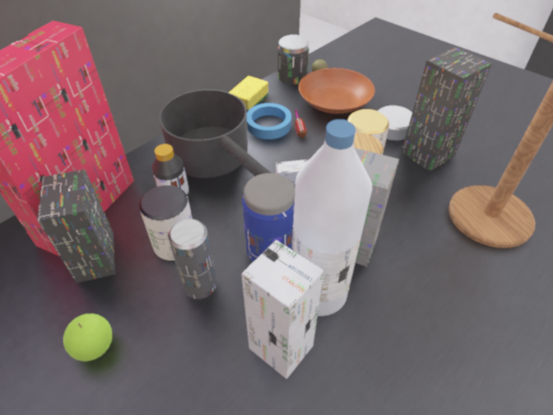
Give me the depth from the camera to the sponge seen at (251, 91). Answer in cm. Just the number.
98.6
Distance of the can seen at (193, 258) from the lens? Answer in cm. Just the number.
57.8
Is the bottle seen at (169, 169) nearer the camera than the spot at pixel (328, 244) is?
no
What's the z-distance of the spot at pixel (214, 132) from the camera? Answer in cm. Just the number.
93.3
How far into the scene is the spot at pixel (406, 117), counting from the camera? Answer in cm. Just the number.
91.8
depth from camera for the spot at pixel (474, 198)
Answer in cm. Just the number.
78.7
